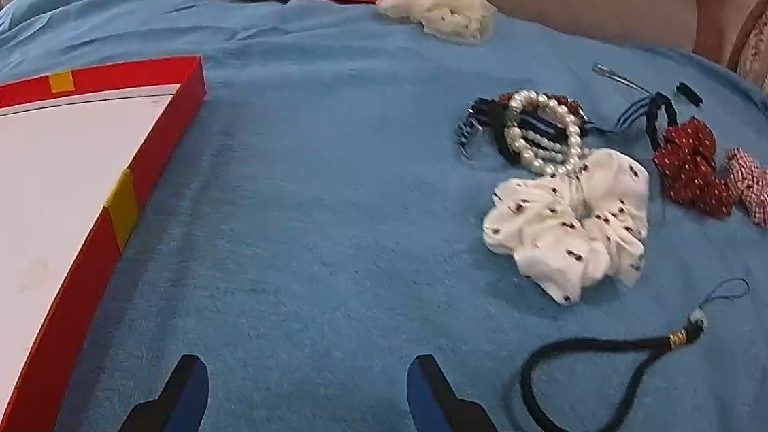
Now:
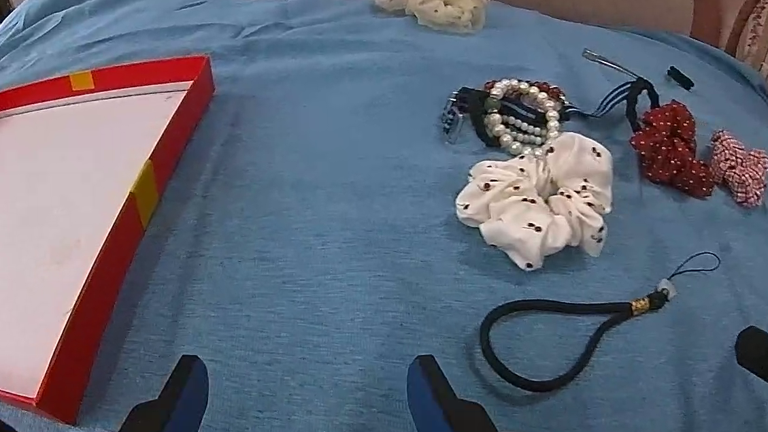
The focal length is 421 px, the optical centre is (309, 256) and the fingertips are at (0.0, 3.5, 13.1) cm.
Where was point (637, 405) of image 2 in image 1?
out of view
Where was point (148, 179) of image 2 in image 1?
[127, 191]
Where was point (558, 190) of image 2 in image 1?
[593, 212]
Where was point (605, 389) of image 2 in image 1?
out of view
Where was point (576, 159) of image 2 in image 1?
[613, 179]
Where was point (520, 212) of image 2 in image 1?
[557, 237]
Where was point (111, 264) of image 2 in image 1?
[84, 286]
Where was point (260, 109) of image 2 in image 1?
[256, 117]
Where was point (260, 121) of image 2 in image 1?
[256, 129]
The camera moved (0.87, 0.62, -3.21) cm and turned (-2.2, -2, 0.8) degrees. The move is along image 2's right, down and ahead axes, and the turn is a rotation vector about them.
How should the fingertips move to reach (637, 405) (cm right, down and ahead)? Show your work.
In image 1: out of view, so can't triangulate
Depth ≈ 14.0 cm
Right of the camera ≈ 15.1 cm
Down from the camera ≈ 6.9 cm
Offset = (right, down, depth) - fingertips = (15.1, 6.9, 14.0) - (0.0, 3.5, 13.1) = (15.1, 3.4, 0.9) cm
Would the fingertips close on that exact spot? no
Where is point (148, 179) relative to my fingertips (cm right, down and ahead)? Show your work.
In image 1: (127, 191)
Lens distortion: small
Corrected for the turn = (127, 191) rotated by (2.2, 2, -0.8) degrees = (142, 178)
Disparity in x = 142 - 148 = -6 px, too small to triangulate
Depth ≈ 20.9 cm
Right of the camera ≈ -8.6 cm
Down from the camera ≈ -4.1 cm
Offset = (right, down, depth) - fingertips = (-8.6, -4.1, 20.9) - (0.0, 3.5, 13.1) = (-8.6, -7.6, 7.8) cm
Would the fingertips close on that exact spot? no
